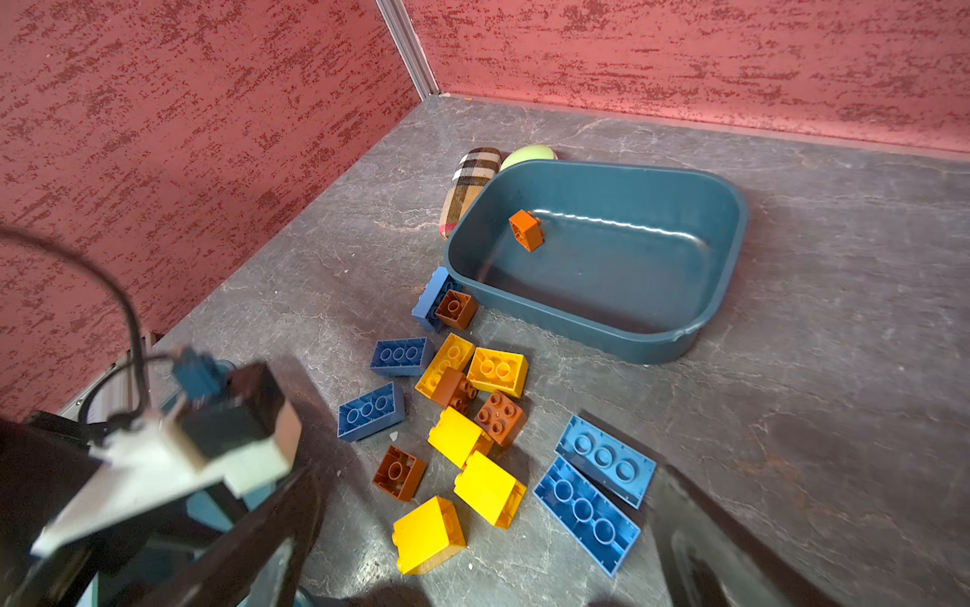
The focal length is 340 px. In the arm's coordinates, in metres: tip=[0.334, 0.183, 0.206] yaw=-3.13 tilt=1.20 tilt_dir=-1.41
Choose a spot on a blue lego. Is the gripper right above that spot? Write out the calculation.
Blue lego: at (594, 521)
Spot straight below the gripper: (573, 554)
Gap right in the image ≈ 0.018 m
Gap up in the image ≈ 0.015 m
Image right, in the arm's axes = (cos(yaw), sin(yaw)) = (cos(-3.13), sin(-3.13)) = (-1.000, -0.012)
Image up, in the arm's axes = (-sin(yaw), cos(yaw)) = (0.012, -1.000)
Move = gap right · image right + gap up · image up = 0.018 · (-1.000, -0.012) + 0.015 · (0.012, -1.000) = (-0.018, -0.015) m
Goal = tip + move = (0.334, 0.183) + (-0.018, -0.015) = (0.316, 0.168) m
Length of the move = √((-0.018)² + (-0.015)²) = 0.023 m
Lined up (within 0.02 m)? 0.023 ≥ 0.02, so no
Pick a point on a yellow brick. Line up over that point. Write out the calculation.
Yellow brick: at (429, 540)
Spot straight below the gripper: (573, 554)
Gap right in the image ≈ -0.095 m
Gap up in the image ≈ 0.008 m
Image right, in the arm's axes = (cos(yaw), sin(yaw)) = (cos(-3.13), sin(-3.13)) = (-1.000, -0.012)
Image up, in the arm's axes = (-sin(yaw), cos(yaw)) = (0.012, -1.000)
Move = gap right · image right + gap up · image up = -0.095 · (-1.000, -0.012) + 0.008 · (0.012, -1.000) = (0.095, -0.007) m
Goal = tip + move = (0.334, 0.183) + (0.095, -0.007) = (0.429, 0.176) m
Length of the move = √(0.095² + (-0.007)²) = 0.095 m
Lined up to begin with (within 0.02 m)? 0.095 ≥ 0.02, so no
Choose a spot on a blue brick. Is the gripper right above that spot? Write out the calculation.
Blue brick: at (372, 412)
Spot straight below the gripper: (573, 554)
Gap right in the image ≈ -0.171 m
Gap up in the image ≈ 0.110 m
Image right, in the arm's axes = (cos(yaw), sin(yaw)) = (cos(-3.13), sin(-3.13)) = (-1.000, -0.012)
Image up, in the arm's axes = (-sin(yaw), cos(yaw)) = (0.012, -1.000)
Move = gap right · image right + gap up · image up = -0.171 · (-1.000, -0.012) + 0.110 · (0.012, -1.000) = (0.172, -0.108) m
Goal = tip + move = (0.334, 0.183) + (0.172, -0.108) = (0.506, 0.075) m
Length of the move = √(0.172² + (-0.108)²) = 0.203 m
Lined up (within 0.02 m)? 0.203 ≥ 0.02, so no
